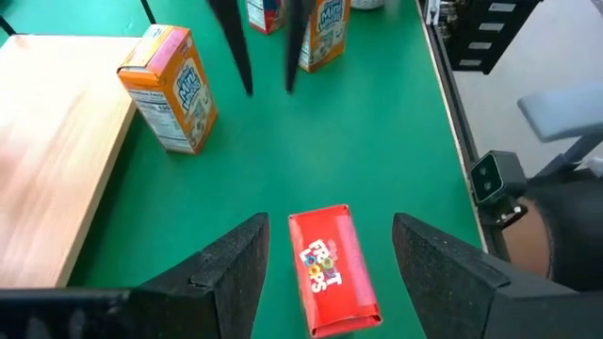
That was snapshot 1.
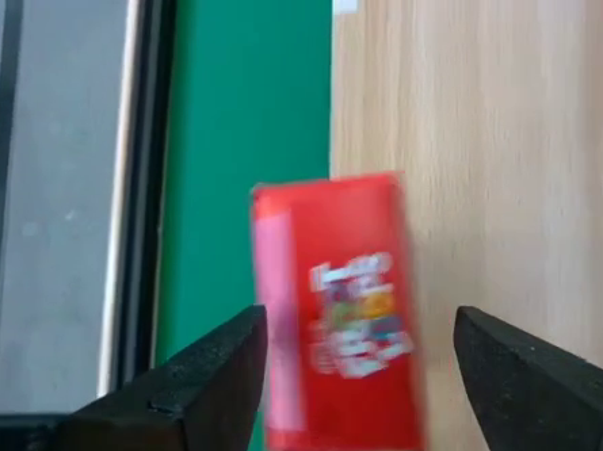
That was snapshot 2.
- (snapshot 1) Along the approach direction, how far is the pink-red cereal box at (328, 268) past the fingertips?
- About 52 millimeters
